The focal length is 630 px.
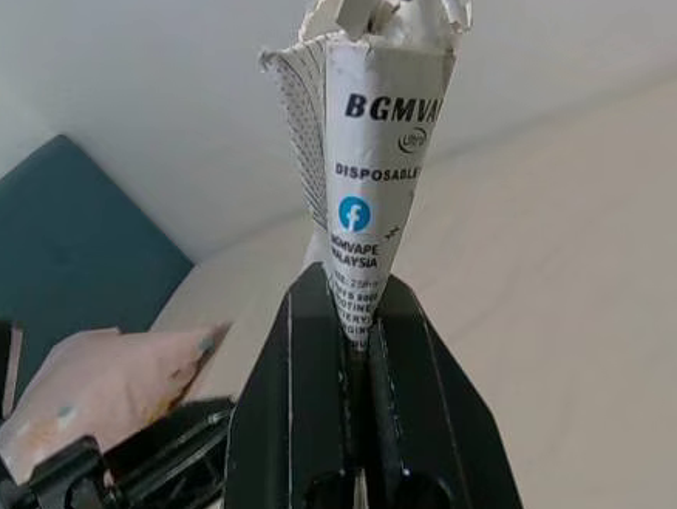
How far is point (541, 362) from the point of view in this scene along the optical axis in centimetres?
58.5

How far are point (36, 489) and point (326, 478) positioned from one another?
0.169 meters

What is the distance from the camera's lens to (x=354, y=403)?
0.082m

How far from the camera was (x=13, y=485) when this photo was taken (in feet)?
0.675

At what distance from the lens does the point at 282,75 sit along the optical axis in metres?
0.076

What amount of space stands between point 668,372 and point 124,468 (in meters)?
0.438

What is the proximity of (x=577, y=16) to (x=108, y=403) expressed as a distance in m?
0.816

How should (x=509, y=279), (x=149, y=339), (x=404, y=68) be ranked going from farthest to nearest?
(x=149, y=339) > (x=509, y=279) > (x=404, y=68)

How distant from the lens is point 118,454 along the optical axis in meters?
0.210

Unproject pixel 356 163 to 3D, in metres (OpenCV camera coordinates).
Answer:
(0.002, -0.010, 0.070)

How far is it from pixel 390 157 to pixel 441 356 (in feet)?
0.085

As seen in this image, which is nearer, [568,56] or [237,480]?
[237,480]

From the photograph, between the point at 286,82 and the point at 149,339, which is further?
the point at 149,339

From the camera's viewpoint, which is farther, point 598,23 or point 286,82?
point 598,23

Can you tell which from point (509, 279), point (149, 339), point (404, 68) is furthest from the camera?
point (149, 339)

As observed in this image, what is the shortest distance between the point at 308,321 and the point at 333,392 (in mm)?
11

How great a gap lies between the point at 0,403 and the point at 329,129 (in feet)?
0.662

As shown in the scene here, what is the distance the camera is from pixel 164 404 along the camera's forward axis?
2.959ft

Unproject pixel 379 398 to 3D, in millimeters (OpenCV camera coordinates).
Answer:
(5, 17, 75)

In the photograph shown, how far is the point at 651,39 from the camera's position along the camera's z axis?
0.811 metres

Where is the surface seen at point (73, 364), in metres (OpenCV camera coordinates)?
(-0.402, 0.165, 0.932)

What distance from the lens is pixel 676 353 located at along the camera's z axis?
0.511 m

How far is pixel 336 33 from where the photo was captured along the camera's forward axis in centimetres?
6.6
